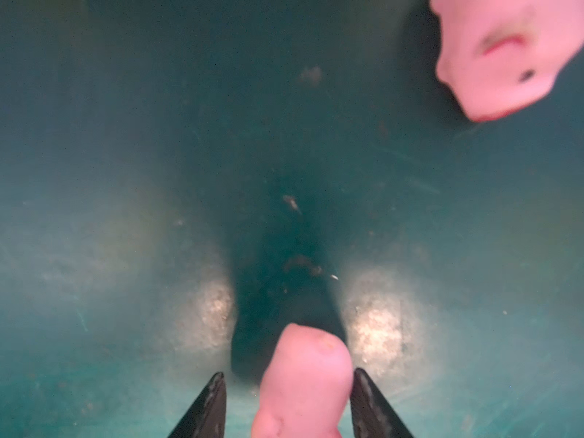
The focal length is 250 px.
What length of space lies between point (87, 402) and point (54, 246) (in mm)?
69

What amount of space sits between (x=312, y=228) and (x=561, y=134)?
9.0 cm

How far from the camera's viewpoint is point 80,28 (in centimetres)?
8.3

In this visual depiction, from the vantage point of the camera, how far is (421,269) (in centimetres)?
9.5

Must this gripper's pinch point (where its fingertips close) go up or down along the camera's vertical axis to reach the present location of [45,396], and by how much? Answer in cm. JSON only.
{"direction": "down", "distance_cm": 1.9}

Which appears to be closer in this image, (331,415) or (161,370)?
(331,415)

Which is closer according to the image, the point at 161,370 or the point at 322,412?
the point at 322,412

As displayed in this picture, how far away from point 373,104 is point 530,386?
0.128 metres

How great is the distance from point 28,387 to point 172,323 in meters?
0.076

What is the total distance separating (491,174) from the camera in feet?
0.293

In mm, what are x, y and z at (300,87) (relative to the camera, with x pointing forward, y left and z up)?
(85, -3, 41)

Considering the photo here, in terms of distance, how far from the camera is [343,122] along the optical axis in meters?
0.087

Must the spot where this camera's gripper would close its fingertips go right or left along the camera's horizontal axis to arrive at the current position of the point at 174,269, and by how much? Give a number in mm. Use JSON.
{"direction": "left", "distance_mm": 45}

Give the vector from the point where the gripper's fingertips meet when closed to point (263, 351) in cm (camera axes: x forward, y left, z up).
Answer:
(0.9, 1.0, 0.5)

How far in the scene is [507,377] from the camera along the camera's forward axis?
0.102 m

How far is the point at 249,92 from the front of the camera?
0.281 ft

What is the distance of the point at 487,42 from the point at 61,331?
0.173 meters

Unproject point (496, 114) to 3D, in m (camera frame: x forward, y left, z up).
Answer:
(0.074, -0.059, 0.028)

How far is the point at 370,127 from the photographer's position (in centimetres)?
8.7

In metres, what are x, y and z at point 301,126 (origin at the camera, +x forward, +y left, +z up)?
(0.087, -0.003, 0.029)

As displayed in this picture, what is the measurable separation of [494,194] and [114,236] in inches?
5.58

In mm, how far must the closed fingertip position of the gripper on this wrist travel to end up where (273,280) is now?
35

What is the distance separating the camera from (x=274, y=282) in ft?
0.313

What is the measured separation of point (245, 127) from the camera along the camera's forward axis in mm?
87
